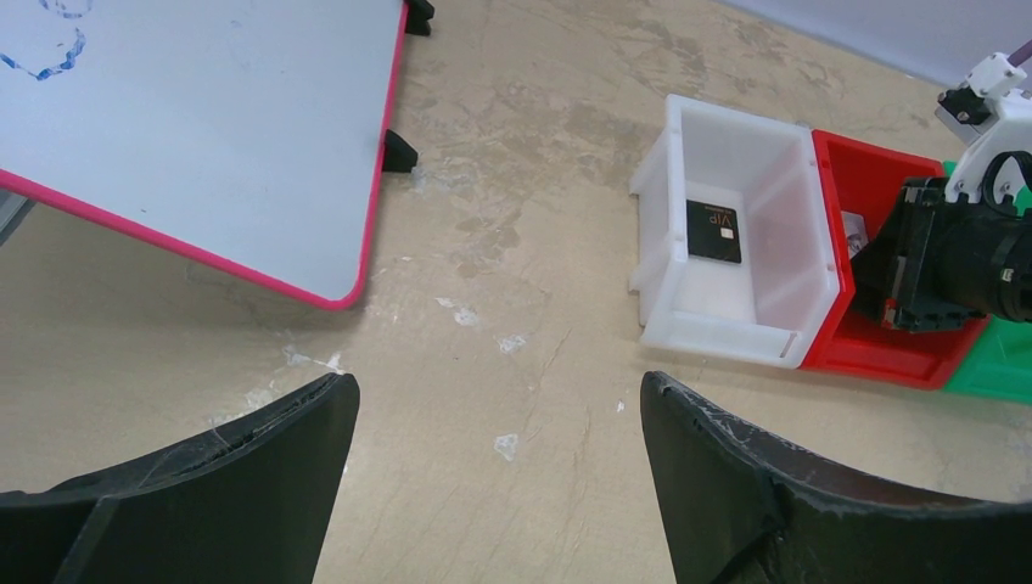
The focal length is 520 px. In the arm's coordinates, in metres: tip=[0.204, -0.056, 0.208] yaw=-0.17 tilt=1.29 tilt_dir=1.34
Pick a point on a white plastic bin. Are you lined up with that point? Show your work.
White plastic bin: pixel (733, 158)
Where the gripper would land if it went straight down: (443, 473)
Gap right in the picture ≈ 0.213 m
Gap up in the picture ≈ 0.244 m
Picture right, in the arm's axes = (cos(yaw), sin(yaw)) = (cos(-0.17), sin(-0.17)) = (0.986, -0.169)
Picture up, in the arm's axes = (-sin(yaw), cos(yaw)) = (0.169, 0.986)
Move = gap right × picture right + gap up × picture up = 0.213 × (0.986, -0.169) + 0.244 × (0.169, 0.986) = (0.251, 0.205) m
Goal = tip + move = (0.204, -0.056) + (0.251, 0.205) = (0.455, 0.149) m
Length of the move = √(0.251² + 0.205²) = 0.324 m
Lined up (within 0.02 m)? 0.324 ≥ 0.02, so no
